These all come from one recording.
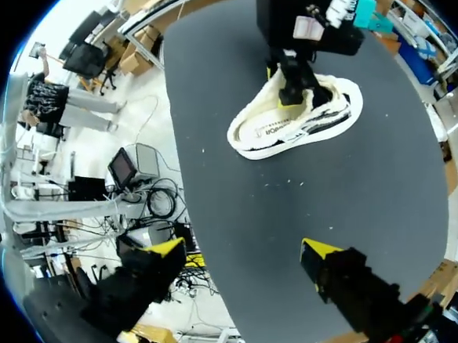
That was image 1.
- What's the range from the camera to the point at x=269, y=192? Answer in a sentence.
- I'd estimate 27.4 centimeters.
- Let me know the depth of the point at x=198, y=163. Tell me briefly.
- 31.8 centimeters.
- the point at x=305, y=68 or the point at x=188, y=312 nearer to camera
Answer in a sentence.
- Pretty sure it's the point at x=305, y=68.
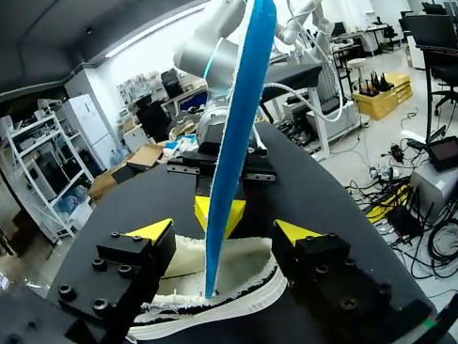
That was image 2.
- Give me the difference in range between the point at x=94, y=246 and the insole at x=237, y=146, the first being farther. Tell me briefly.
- 32.4 centimeters.
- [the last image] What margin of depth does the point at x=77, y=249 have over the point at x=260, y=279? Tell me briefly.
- Around 24.8 centimeters deeper.
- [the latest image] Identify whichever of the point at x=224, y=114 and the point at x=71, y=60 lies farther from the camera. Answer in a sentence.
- The point at x=71, y=60, it's more distant.
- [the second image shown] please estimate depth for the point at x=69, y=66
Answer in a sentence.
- The depth is 300.2 centimeters.
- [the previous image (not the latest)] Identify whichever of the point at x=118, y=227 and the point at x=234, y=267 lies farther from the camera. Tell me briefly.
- The point at x=118, y=227.
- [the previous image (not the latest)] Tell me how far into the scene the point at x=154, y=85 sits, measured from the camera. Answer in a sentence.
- I'd estimate 137.3 centimeters.
